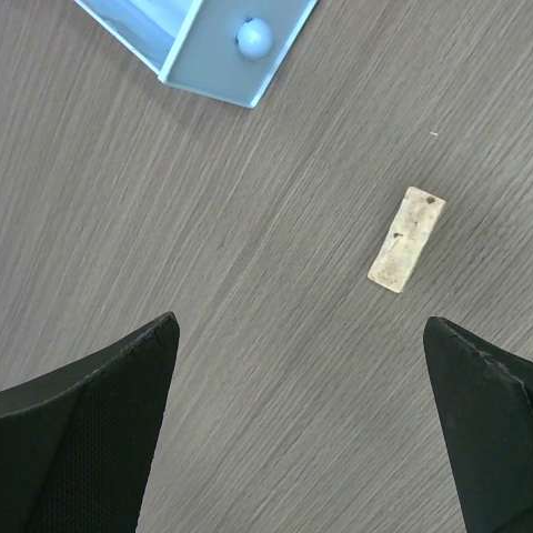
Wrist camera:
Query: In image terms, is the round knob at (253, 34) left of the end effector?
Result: Yes
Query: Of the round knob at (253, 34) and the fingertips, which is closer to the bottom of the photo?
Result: The fingertips
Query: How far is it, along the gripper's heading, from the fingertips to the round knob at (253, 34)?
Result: Around 0.143 m
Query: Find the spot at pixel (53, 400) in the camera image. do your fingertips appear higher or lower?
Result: Higher
